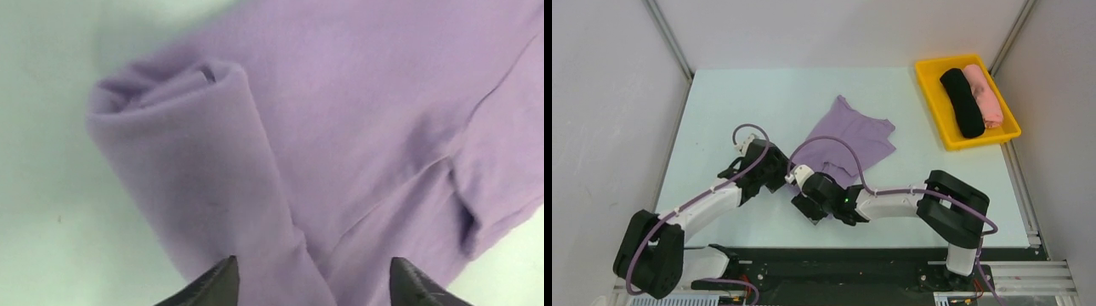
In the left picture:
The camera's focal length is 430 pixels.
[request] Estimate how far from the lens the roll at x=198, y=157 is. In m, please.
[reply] 0.157 metres
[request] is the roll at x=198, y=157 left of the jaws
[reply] yes
